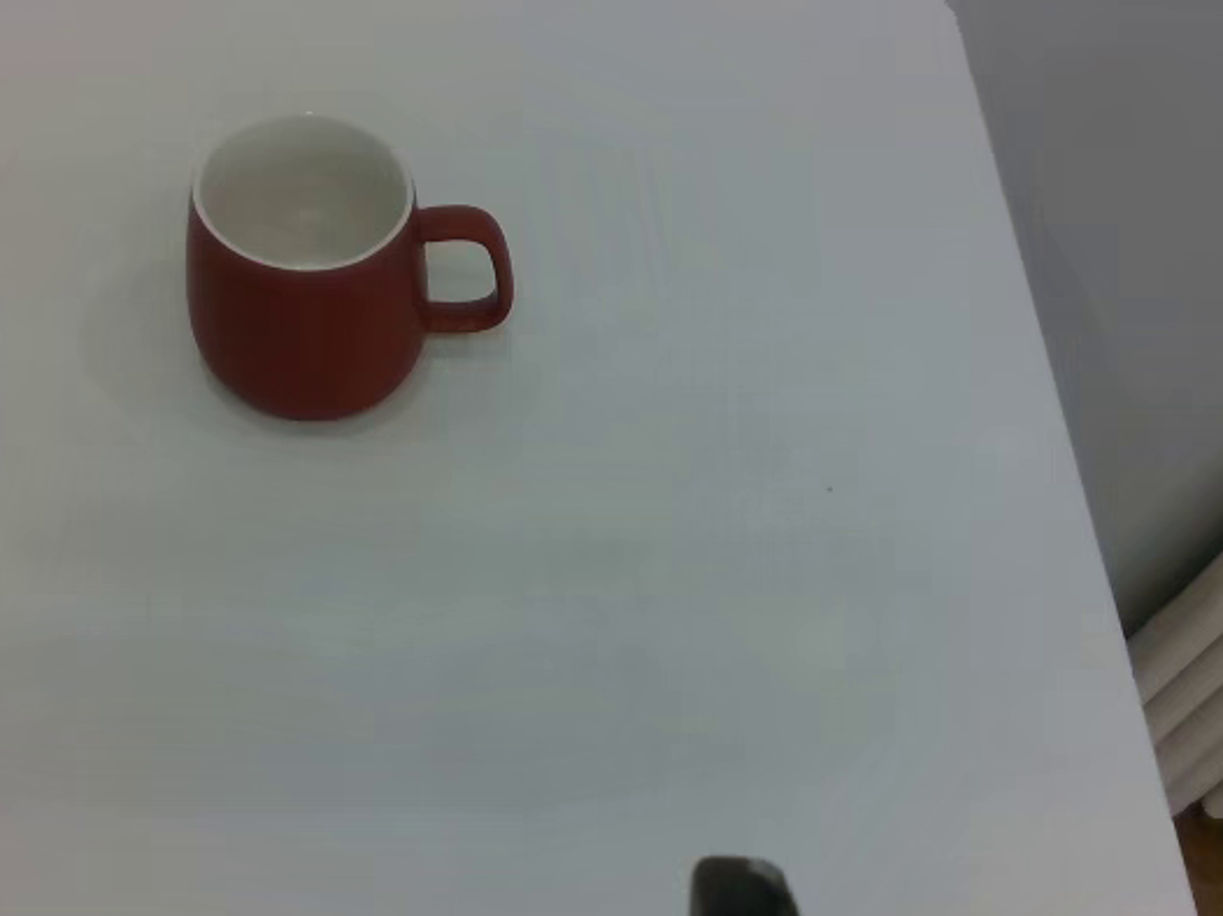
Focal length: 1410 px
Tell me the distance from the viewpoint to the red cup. Around 0.483 meters
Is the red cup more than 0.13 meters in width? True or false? False
